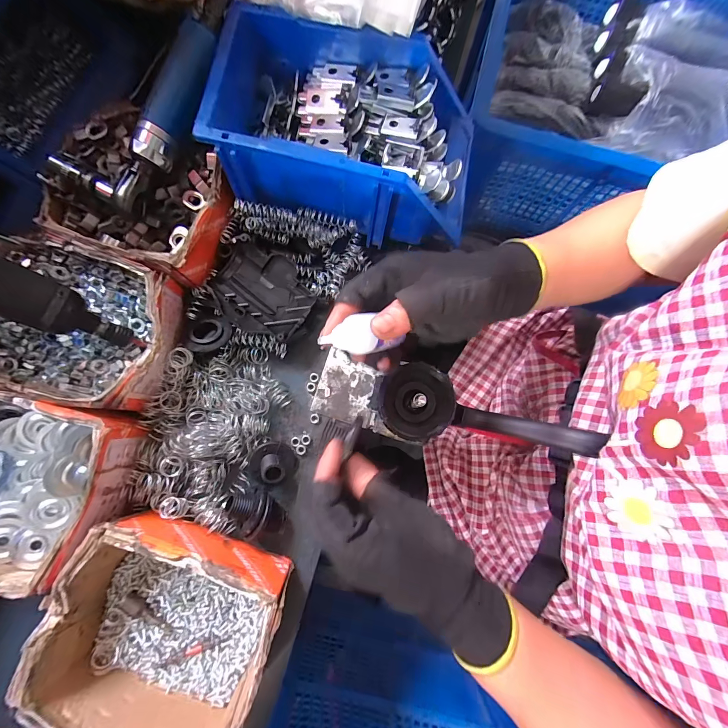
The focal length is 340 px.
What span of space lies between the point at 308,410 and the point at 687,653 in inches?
11.88

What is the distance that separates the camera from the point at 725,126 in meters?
0.60

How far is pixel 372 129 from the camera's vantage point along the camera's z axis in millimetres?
322

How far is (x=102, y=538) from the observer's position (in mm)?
256

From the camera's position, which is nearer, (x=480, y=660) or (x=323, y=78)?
(x=480, y=660)

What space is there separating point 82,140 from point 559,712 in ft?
1.97

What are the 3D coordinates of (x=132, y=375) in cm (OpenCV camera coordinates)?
(-19.4, 0.9, 28.1)

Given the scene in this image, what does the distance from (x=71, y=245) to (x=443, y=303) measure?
13.03 inches

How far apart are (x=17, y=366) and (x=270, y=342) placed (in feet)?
0.76

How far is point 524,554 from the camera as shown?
0.36m

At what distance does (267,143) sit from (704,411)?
0.33m

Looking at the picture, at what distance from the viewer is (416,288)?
213mm

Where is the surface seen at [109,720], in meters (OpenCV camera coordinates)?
(-0.195, 0.273, 0.257)

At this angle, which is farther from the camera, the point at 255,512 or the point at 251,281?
the point at 251,281

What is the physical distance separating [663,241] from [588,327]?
211 mm

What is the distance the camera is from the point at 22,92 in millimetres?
354

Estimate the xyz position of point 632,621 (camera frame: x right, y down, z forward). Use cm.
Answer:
(15.4, 14.7, 19.2)

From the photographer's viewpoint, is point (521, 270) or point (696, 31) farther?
point (696, 31)

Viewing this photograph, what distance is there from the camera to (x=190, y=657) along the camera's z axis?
29.4 cm

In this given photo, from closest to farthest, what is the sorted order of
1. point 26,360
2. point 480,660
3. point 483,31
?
point 480,660 < point 26,360 < point 483,31

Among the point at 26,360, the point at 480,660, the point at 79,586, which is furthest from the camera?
the point at 26,360

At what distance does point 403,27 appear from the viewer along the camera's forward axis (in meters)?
0.29

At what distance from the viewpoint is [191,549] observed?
268mm
